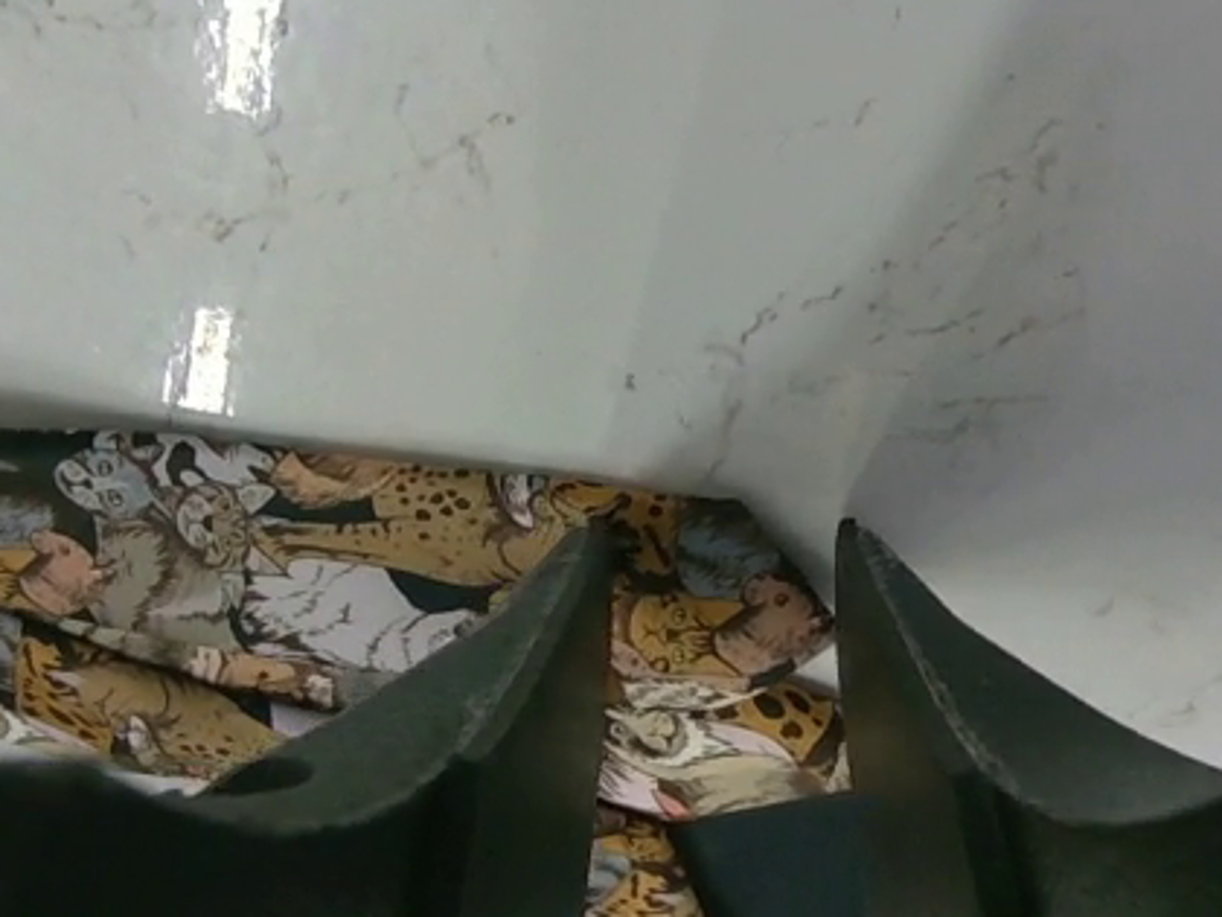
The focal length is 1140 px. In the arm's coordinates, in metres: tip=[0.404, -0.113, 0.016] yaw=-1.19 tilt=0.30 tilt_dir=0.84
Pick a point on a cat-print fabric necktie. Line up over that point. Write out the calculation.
Cat-print fabric necktie: pixel (164, 604)
Spot straight below the gripper: (725, 536)
Offset right in the image ≈ -0.085 m
Offset up in the image ≈ -0.021 m
Image right, in the arm's axes = (cos(yaw), sin(yaw)) = (cos(-1.19), sin(-1.19)) = (0.372, -0.928)
Image up, in the arm's axes = (-sin(yaw), cos(yaw)) = (0.928, 0.372)
Move = offset right × image right + offset up × image up = -0.085 × (0.372, -0.928) + (-0.021) × (0.928, 0.372) = (-0.051, 0.071) m
New position = tip + move = (0.404, -0.113) + (-0.051, 0.071) = (0.353, -0.042) m
Distance to move = √((-0.051)² + 0.071²) = 0.087 m
Lined up before moving (within 0.02 m)? 0.087 ≥ 0.02, so no
